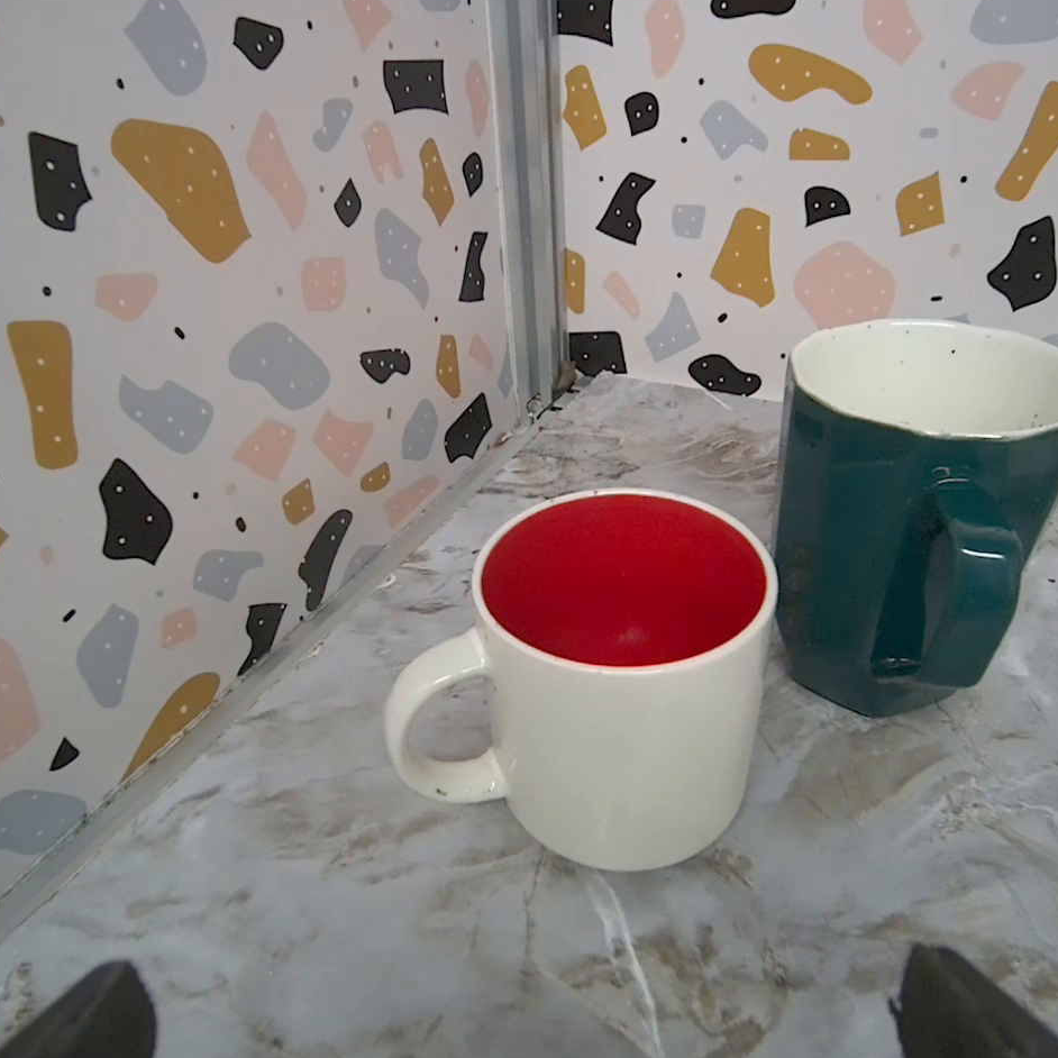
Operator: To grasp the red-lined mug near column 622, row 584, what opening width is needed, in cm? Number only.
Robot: 8.2
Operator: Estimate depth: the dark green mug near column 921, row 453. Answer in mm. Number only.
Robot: 199
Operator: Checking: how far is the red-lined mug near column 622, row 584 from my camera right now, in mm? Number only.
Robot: 252
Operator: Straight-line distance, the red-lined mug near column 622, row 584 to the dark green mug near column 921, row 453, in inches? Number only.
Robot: 3.8
